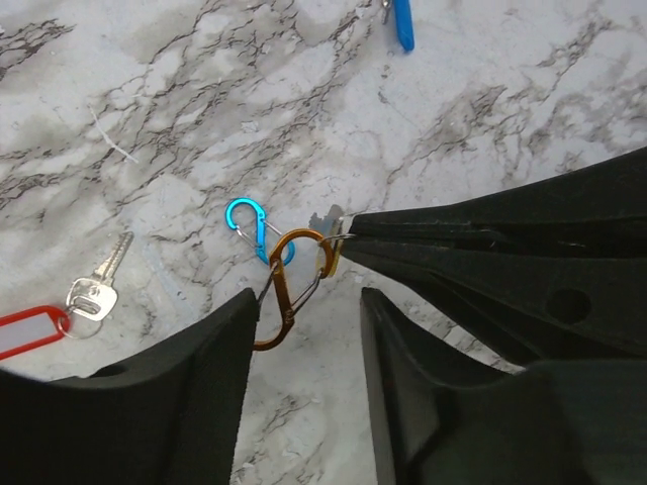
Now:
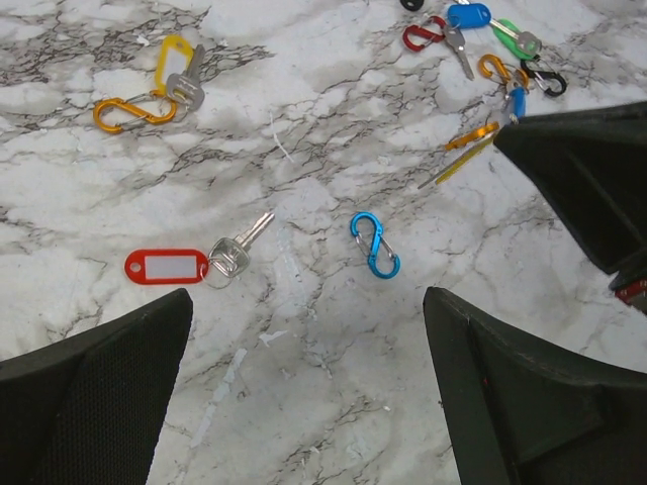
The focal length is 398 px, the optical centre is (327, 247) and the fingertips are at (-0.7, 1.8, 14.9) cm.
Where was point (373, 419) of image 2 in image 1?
[304, 416]
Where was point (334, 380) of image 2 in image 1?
[251, 391]
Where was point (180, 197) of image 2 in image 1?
[7, 246]
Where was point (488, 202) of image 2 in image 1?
[386, 141]
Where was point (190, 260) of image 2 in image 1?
[42, 318]
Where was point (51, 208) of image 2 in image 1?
out of view
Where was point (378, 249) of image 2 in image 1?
[265, 235]
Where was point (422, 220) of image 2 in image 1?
[311, 186]
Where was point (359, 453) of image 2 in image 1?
[296, 452]
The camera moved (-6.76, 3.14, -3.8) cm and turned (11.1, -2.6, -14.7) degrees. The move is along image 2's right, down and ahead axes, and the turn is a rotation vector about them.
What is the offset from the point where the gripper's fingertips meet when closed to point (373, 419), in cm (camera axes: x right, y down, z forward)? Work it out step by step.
Same point in image 1: (304, 416)
Lens distortion: small
Corrected for the turn = (304, 416) rotated by (-11.1, 2.6, 14.7) degrees = (263, 504)
Parallax in x = 263 - 373 = -110 px
Pixels from centre = 263 - 327 = -64 px
Depth = (focal length × move right - pixels from centre × move ahead) / parallax = (398 × (-6.76) - (-64) × (-3.8)) / (-110) = (-2690.48 - 243.2) / (-110) = -2933.68 / (-110) = 26.7 cm
Right of the camera = (x - centre x) × depth / focal length = (373 - 327) × 26.7 / 398 = 3.1 cm
Down from the camera = (y - centre y) × depth / focal length = (419 - 247) × 26.7 / 398 = 11.5 cm
Offset = (right, down, depth) - fingertips = (3.1, 11.5, 26.7) - (-0.7, 1.8, 14.9) = (3.8, 9.7, 11.8) cm
Between the fingers? no
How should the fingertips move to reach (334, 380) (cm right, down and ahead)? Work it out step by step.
Same point in image 1: (251, 391)
Lens distortion: small
Corrected for the turn = (251, 391) rotated by (-11.1, 2.6, 14.7) degrees = (216, 458)
Parallax in x = 216 - 334 = -118 px
Pixels from centre = 216 - 327 = -111 px
Depth = (focal length × move right - pixels from centre × move ahead) / parallax = (398 × (-6.76) - (-111) × (-3.8)) / (-118) = (-2690.48 - 421.8) / (-118) = -3112.28 / (-118) = 26.4 cm
Right of the camera = (x - centre x) × depth / focal length = (334 - 327) × 26.4 / 398 = 0.5 cm
Down from the camera = (y - centre y) × depth / focal length = (380 - 247) × 26.4 / 398 = 8.8 cm
Offset = (right, down, depth) - fingertips = (0.5, 8.8, 26.4) - (-0.7, 1.8, 14.9) = (1.2, 7.0, 11.5) cm
Between the fingers? no
